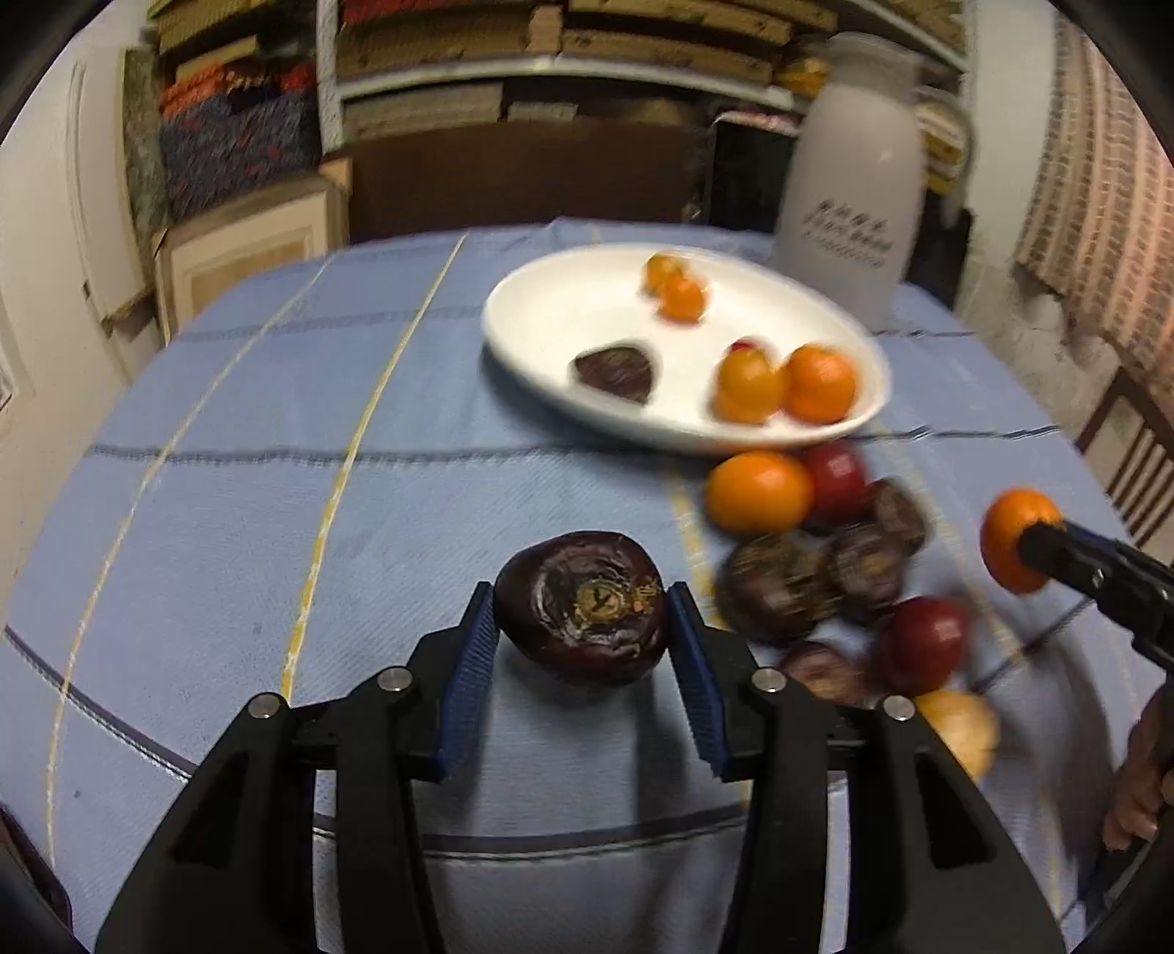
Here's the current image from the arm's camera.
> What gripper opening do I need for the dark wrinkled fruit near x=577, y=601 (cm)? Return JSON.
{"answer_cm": 4.3}
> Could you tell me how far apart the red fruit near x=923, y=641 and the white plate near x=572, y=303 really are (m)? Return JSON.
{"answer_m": 0.296}
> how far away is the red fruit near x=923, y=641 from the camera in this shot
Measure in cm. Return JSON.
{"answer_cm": 11.4}
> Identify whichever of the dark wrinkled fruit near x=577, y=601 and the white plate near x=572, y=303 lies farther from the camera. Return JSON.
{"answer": "white plate"}
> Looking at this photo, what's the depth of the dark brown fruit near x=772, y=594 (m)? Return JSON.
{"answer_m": 0.139}
